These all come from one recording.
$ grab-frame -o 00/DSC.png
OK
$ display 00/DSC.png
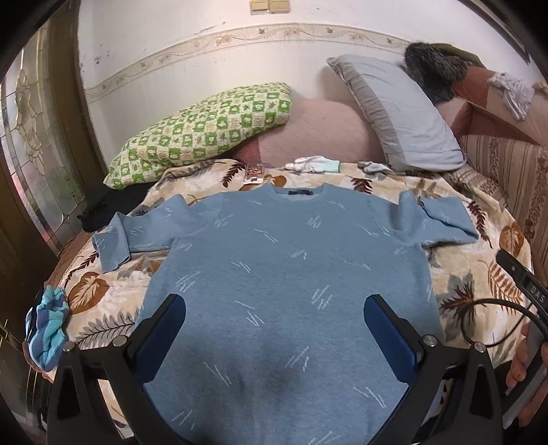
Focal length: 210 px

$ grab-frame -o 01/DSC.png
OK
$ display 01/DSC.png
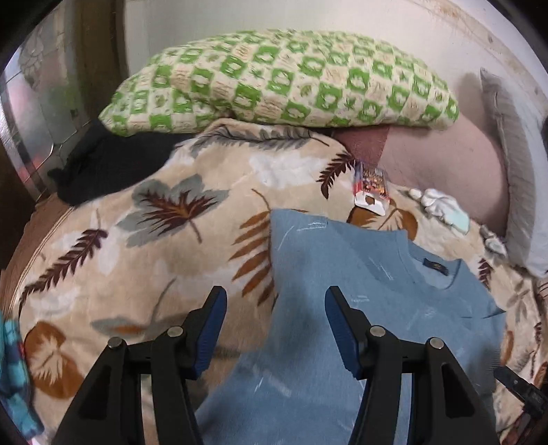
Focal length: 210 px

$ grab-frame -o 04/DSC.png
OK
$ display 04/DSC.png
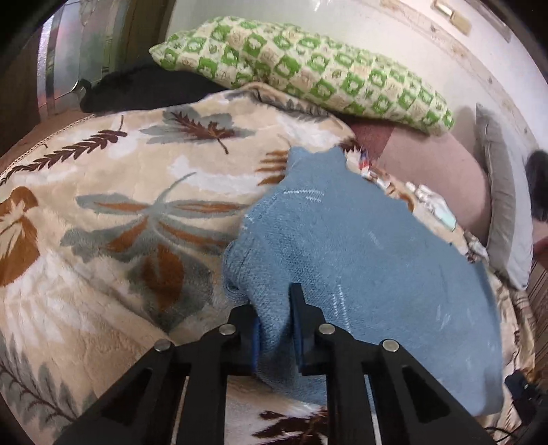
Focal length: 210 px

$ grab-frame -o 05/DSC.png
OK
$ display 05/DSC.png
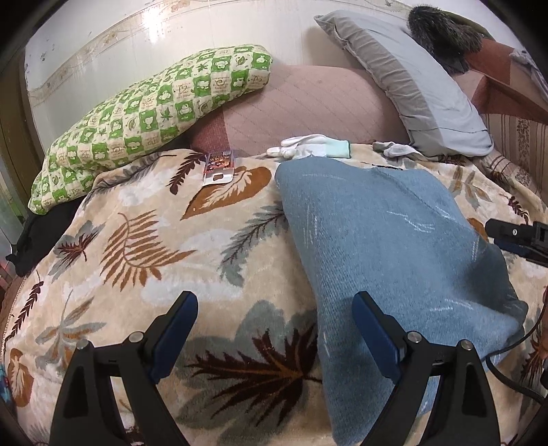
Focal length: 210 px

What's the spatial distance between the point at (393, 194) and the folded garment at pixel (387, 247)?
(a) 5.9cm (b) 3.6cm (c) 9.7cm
(c) 9.7cm
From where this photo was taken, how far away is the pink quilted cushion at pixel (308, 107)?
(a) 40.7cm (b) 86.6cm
(a) 40.7cm
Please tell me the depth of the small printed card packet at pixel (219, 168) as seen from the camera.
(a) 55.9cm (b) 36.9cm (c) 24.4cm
(b) 36.9cm
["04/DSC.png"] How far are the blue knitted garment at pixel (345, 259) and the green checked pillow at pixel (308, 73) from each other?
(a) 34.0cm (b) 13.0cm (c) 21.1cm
(a) 34.0cm
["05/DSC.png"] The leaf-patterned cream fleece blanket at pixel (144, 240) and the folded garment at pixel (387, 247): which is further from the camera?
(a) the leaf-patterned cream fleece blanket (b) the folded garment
(a) the leaf-patterned cream fleece blanket
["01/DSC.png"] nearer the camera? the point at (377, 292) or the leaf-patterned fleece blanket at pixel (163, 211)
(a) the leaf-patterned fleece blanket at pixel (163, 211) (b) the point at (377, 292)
(b) the point at (377, 292)
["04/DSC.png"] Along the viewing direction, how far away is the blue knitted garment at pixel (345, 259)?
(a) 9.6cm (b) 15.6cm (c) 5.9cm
(b) 15.6cm
